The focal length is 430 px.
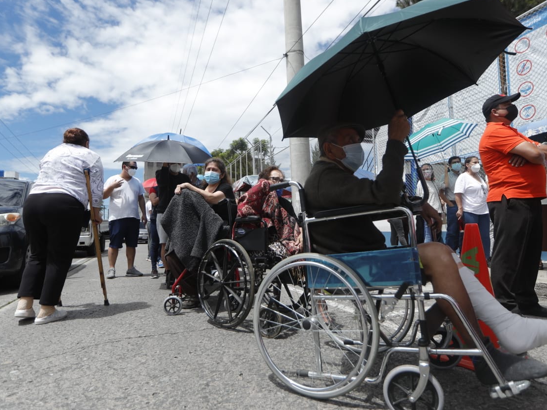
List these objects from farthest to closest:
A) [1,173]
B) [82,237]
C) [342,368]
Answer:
[1,173], [82,237], [342,368]

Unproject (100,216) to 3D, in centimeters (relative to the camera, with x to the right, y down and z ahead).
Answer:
(-192, 13, 483)

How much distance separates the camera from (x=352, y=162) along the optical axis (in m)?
2.38

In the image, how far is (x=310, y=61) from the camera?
7.54ft

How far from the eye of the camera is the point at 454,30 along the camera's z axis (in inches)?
95.1

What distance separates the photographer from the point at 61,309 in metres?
4.35

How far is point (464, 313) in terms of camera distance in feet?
5.99

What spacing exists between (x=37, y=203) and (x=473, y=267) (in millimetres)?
3553

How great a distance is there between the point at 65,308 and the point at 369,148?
360 centimetres

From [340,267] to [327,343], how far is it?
79 cm

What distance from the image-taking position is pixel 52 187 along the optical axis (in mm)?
3939

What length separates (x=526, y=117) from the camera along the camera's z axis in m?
6.70

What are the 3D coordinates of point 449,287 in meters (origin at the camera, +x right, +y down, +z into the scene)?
(0.78, 0.36, 1.87)

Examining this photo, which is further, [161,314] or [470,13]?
[161,314]

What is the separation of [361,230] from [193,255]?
1.90 metres

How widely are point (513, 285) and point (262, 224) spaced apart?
2.04 meters

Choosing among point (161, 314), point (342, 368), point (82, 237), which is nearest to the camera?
point (342, 368)

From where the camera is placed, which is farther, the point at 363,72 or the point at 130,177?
the point at 130,177

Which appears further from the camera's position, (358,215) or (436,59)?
(436,59)

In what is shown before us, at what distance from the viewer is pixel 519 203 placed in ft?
10.7

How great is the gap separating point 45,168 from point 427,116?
785 centimetres

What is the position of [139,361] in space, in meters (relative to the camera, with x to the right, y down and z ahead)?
(-0.85, 0.99, 2.73)

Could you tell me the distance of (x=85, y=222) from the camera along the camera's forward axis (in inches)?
171
